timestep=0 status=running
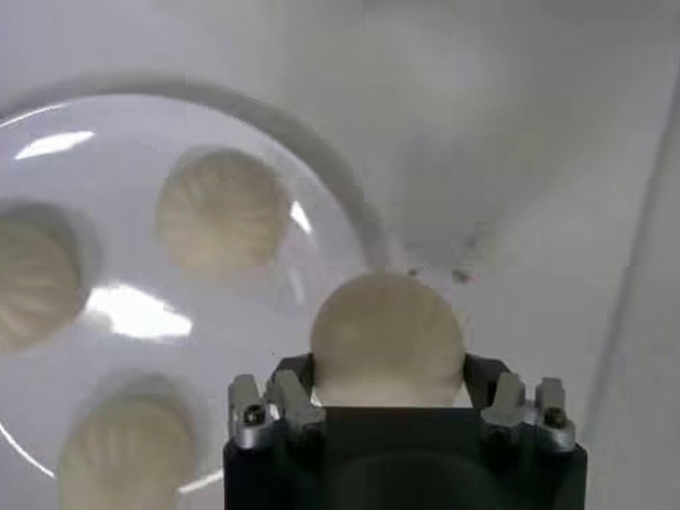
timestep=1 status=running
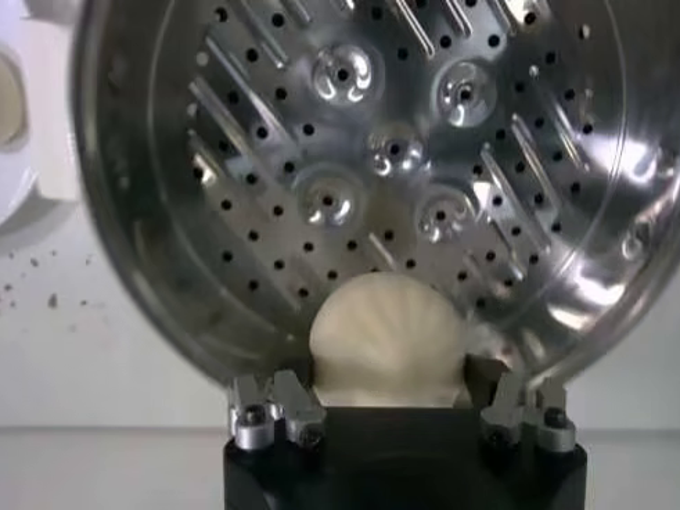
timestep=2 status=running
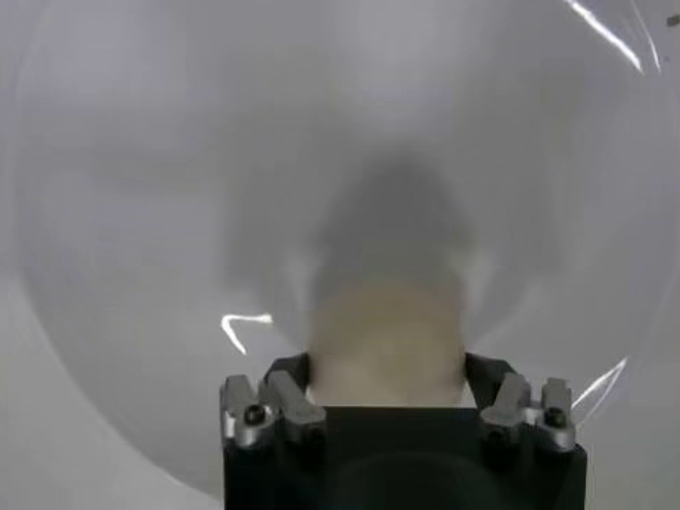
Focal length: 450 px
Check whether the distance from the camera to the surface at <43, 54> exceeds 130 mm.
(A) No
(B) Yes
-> (B) Yes
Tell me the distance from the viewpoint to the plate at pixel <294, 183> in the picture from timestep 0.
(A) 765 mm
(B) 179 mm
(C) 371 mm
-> (C) 371 mm
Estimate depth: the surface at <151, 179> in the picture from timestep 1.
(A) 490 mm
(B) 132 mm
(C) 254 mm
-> (C) 254 mm
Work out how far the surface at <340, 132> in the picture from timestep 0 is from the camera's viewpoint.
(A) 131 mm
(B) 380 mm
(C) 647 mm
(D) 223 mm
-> (B) 380 mm
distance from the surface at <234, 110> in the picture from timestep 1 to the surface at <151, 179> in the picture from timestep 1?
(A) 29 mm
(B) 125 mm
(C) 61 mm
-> (C) 61 mm
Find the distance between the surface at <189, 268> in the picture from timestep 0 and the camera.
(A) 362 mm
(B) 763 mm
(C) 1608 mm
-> (A) 362 mm
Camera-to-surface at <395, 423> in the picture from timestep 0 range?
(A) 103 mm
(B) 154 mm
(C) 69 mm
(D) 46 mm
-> (B) 154 mm
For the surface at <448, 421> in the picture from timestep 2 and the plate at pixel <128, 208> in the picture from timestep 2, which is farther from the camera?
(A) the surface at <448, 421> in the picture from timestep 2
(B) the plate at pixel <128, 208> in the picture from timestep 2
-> (B) the plate at pixel <128, 208> in the picture from timestep 2
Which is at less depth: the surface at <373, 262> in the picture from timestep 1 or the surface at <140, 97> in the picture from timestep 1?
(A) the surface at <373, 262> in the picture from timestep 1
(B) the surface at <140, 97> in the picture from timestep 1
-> (B) the surface at <140, 97> in the picture from timestep 1
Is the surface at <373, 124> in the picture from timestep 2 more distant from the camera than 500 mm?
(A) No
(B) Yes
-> (A) No
